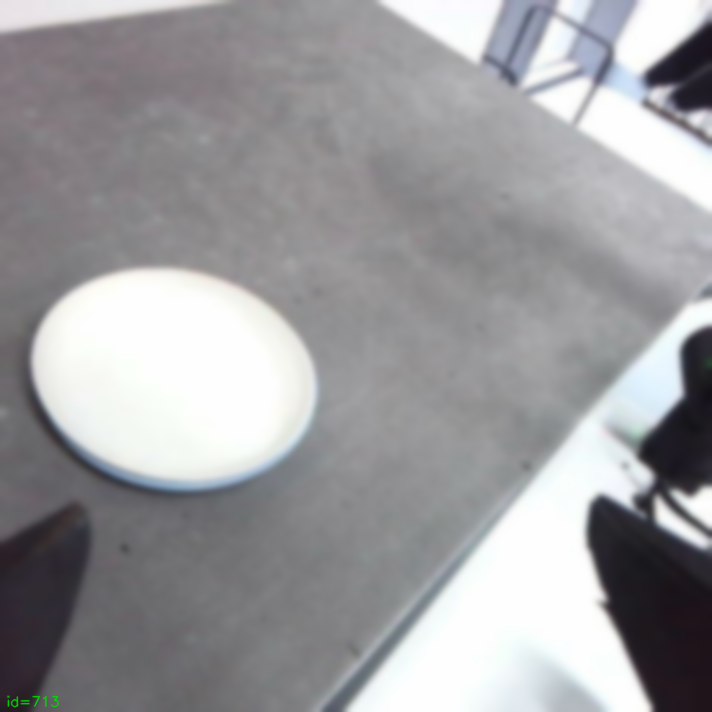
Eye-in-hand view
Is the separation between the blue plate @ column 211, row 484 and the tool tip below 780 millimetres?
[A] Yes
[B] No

[A]

